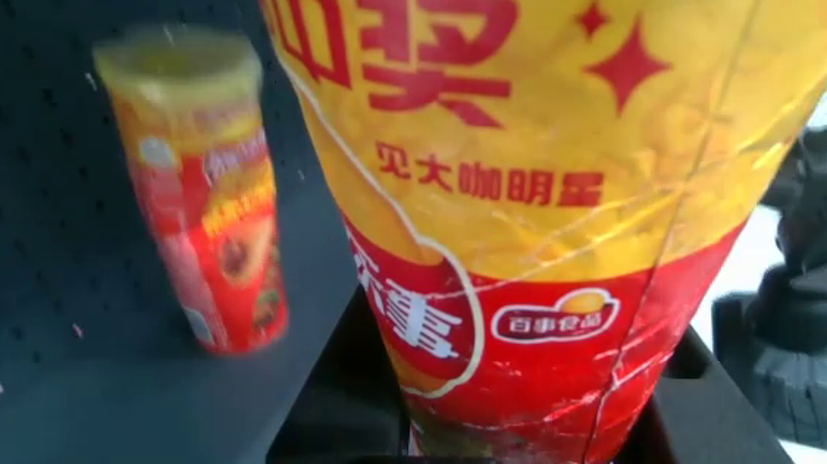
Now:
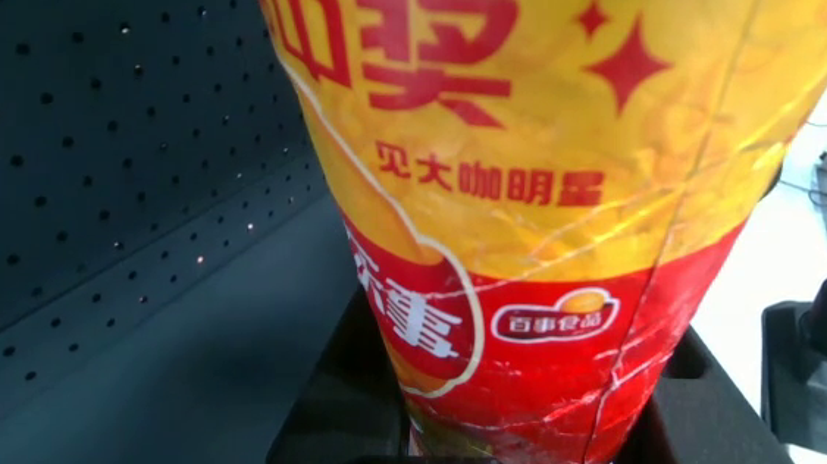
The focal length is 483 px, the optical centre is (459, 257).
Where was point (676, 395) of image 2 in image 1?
on the gripper
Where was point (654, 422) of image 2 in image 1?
on the gripper
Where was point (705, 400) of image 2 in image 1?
on the gripper
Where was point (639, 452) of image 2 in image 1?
on the gripper
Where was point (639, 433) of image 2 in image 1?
on the gripper
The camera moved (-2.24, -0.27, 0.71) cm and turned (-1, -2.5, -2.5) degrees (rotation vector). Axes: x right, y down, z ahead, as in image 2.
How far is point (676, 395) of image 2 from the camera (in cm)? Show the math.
Match in image 1: it moves with the camera, so can't triangulate
Depth by eye ≈ 7.5 cm
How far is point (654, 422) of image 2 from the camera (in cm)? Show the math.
Match in image 1: it moves with the camera, so can't triangulate
Depth by eye ≈ 7.2 cm
